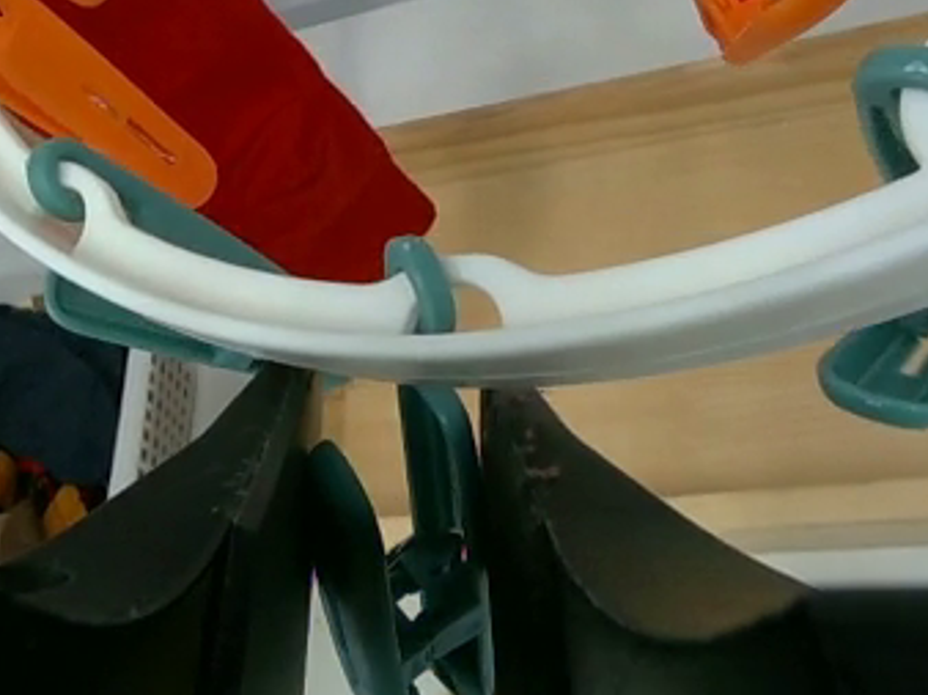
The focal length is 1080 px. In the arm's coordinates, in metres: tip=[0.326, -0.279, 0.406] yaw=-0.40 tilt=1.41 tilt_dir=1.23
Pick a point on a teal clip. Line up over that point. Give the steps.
Teal clip: at (432, 580)
Spot straight below the gripper: (394, 376)
Offset right in the picture ≈ 0.005 m
Offset up in the picture ≈ -0.028 m
Picture right, in the arm's axes = (cos(yaw), sin(yaw)) = (cos(-0.40), sin(-0.40)) = (0.921, -0.389)
Picture up, in the arm's axes = (-sin(yaw), cos(yaw)) = (0.389, 0.921)
Move = offset right * picture right + offset up * picture up = 0.005 * (0.921, -0.389) + (-0.028) * (0.389, 0.921) = (-0.006, -0.028) m
Target = tip + move = (0.326, -0.279) + (-0.006, -0.028) = (0.320, -0.307) m
Distance to move = sqrt((-0.006)^2 + (-0.028)^2) = 0.029 m
Already lined up (within 0.02 m)? 0.029 >= 0.02, so no
